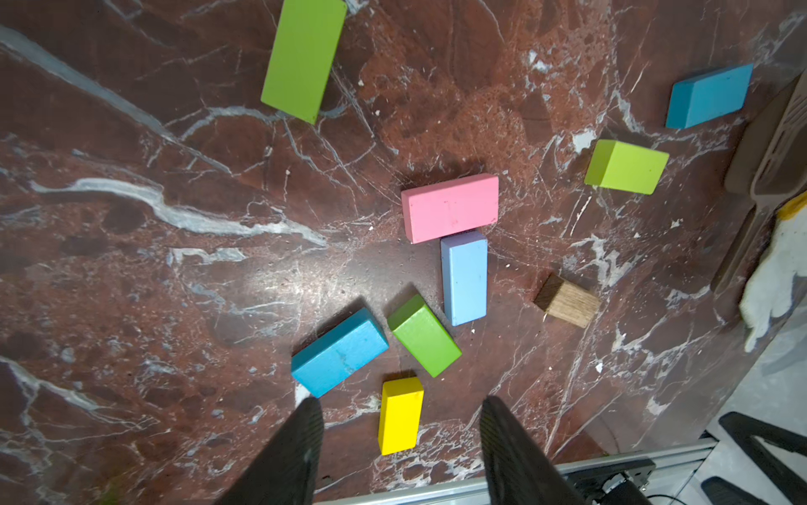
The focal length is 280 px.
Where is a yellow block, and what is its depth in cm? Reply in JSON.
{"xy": [402, 393], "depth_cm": 21.8}
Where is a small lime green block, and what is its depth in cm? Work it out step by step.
Position in the image: (416, 327)
Edges: (408, 350), (440, 324)
Apparent span = √((440 - 408)² + (350 - 324)²) = 41 px
Physical span ≈ 2.9 cm
Depth = focal length × physical span / apparent span = 280 × 2.9 / 41 = 19.8 cm
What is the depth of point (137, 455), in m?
0.18
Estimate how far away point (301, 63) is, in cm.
12.6
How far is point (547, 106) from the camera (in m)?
0.19
